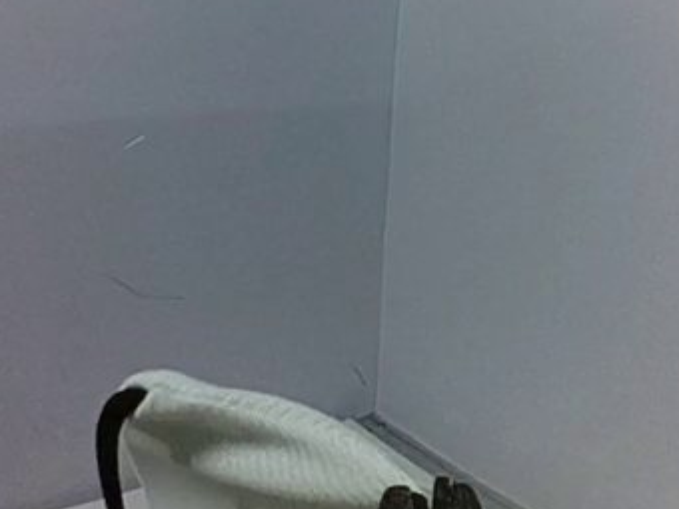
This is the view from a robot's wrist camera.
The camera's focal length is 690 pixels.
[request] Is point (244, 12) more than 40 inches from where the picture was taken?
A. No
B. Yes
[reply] A
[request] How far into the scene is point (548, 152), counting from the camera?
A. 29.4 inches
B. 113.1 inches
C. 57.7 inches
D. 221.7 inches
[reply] A
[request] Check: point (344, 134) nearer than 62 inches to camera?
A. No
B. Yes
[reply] B
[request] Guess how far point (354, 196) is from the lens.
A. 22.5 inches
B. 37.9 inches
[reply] B
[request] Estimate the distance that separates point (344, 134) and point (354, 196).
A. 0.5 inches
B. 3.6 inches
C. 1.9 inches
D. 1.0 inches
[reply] B
